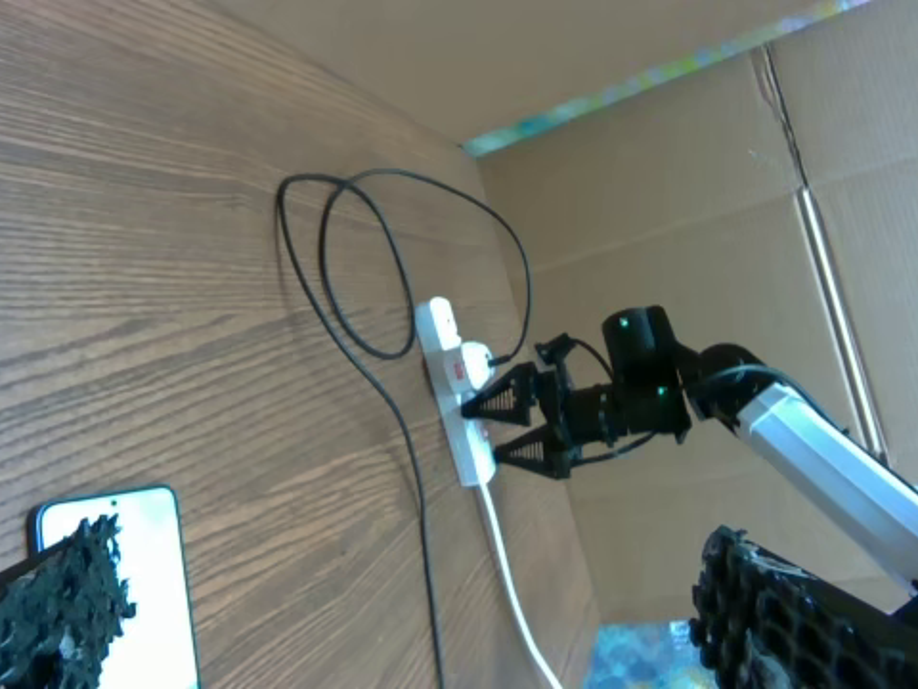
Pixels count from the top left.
What left/right and up/down correction puts the phone dead ahead of the jaws (cm)? Format: JSON Count right and down as positive.
Answer: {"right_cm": -12.6, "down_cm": 19.1}
how far forward along the tool axis is the phone relative to the finger tips
[cm] Format: JSON
Answer: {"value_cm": 13.0}
